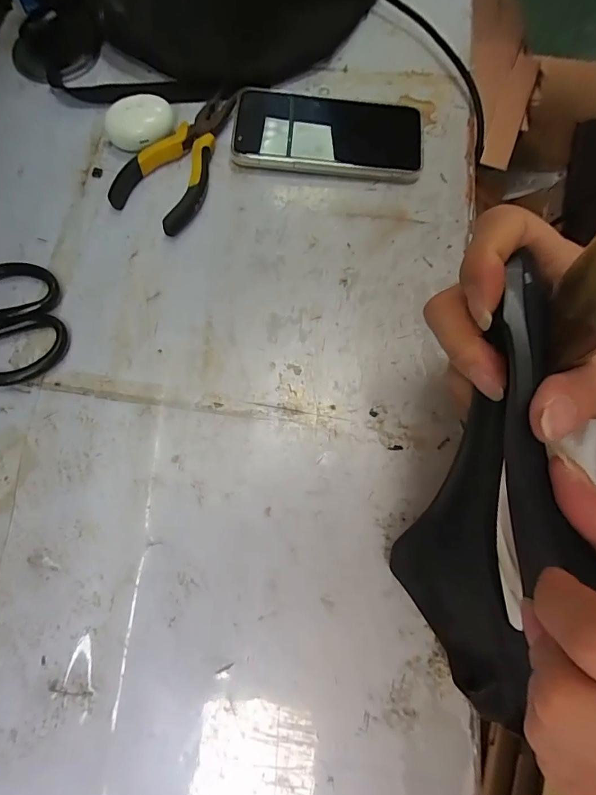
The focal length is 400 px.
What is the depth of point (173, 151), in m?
0.335
